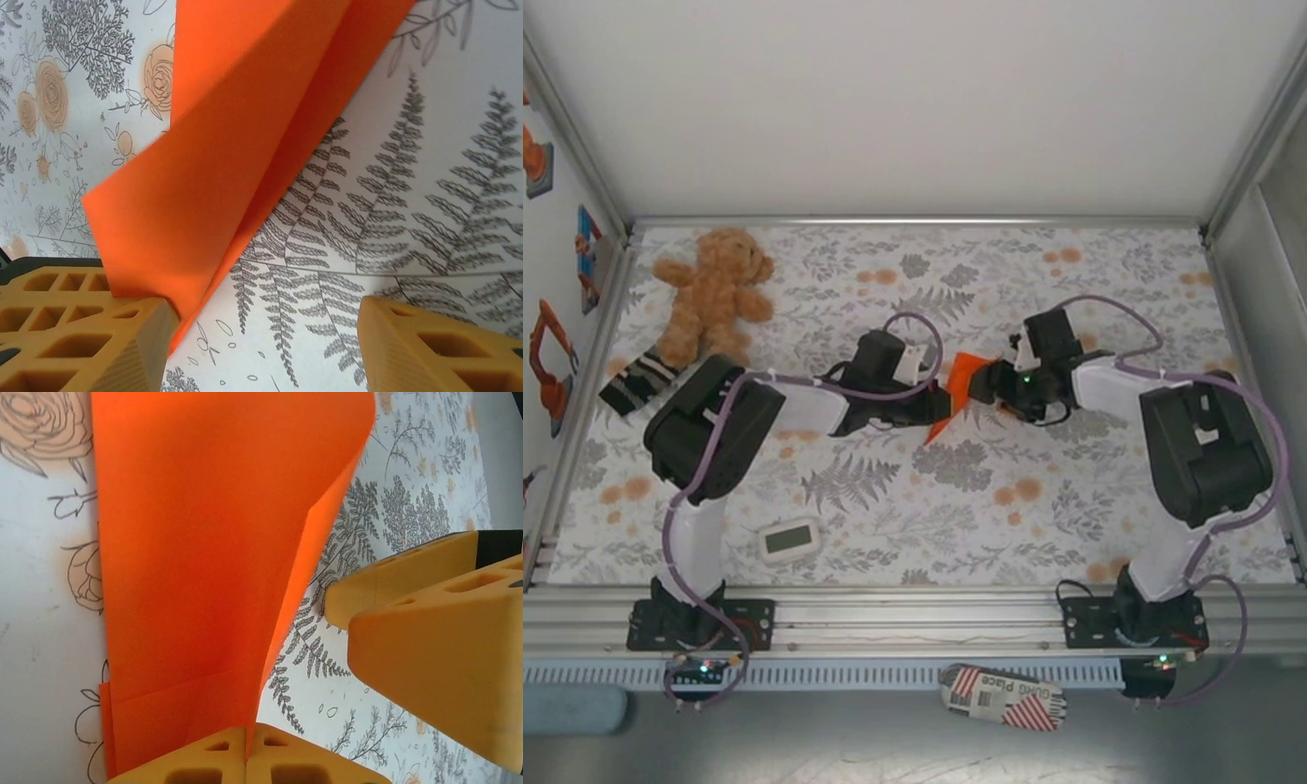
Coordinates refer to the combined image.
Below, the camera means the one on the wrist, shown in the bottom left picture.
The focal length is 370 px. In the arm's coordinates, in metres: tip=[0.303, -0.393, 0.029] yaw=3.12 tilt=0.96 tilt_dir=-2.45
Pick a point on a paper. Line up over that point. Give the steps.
Paper: pixel (206, 542)
Spot straight below the gripper: (200, 733)
Offset right in the image ≈ -0.005 m
Offset up in the image ≈ 0.054 m
Image right, in the arm's axes = (cos(yaw), sin(yaw)) = (cos(3.12), sin(3.12)) = (-1.000, 0.022)
Image up, in the arm's axes = (-sin(yaw), cos(yaw)) = (-0.022, -1.000)
Move = offset right * image right + offset up * image up = -0.005 * (-1.000, 0.022) + 0.054 * (-0.022, -1.000) = (0.004, -0.054) m
Target = tip + move = (0.303, -0.393) + (0.004, -0.054) = (0.307, -0.447) m
Length of the move = sqrt(0.004^2 + (-0.054)^2) = 0.054 m
Lined up before moving (within 0.02 m)? 0.054 >= 0.02, so no
